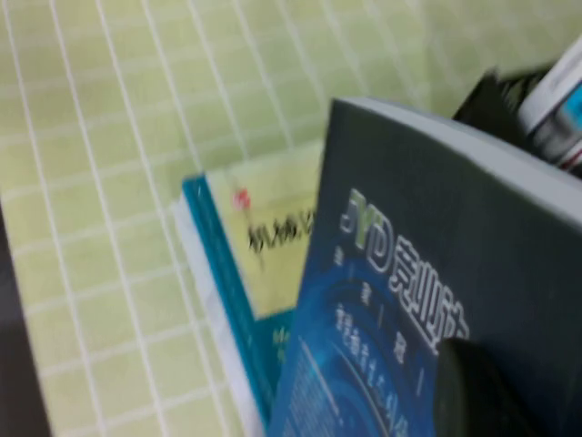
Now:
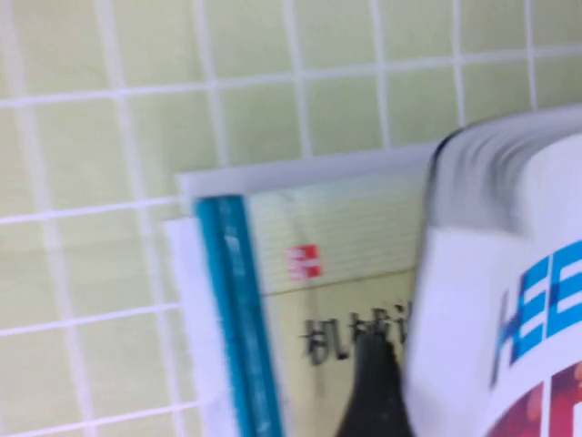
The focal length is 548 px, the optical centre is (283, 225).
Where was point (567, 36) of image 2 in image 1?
[422, 67]
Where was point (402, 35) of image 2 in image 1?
[311, 88]
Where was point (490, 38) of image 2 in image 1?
[369, 79]
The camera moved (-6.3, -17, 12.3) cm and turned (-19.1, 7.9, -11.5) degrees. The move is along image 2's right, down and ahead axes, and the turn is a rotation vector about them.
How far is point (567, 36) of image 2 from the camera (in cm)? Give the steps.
Same point in image 1: (422, 67)
Lens distortion: small
With the camera's turn undone = (422, 67) rotated by (19.1, -7.9, 11.5) degrees = (411, -121)
Parallax in y = -121 - 36 = -157 px
Pixels from centre = -121 - 225 = -346 px
Depth = (focal length * move down - pixels from centre * move ahead) / parallax = (548 * (-17) - (-346) * 12.3) / (-157) = (-9316 - (-4255.8)) / (-157) = -5060.2 / (-157) = 32.2 cm
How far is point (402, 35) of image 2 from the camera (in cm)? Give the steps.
Same point in image 1: (311, 88)
Lens distortion: small
With the camera's turn undone = (311, 88) rotated by (19.1, -7.9, 11.5) degrees = (285, -129)
Parallax in y = -129 - 35 = -164 px
Pixels from centre = -129 - 225 = -354 px
Depth = (focal length * move down - pixels from centre * move ahead) / parallax = (548 * (-17) - (-354) * 12.3) / (-164) = (-9316 - (-4354.2)) / (-164) = -4961.8 / (-164) = 30.3 cm
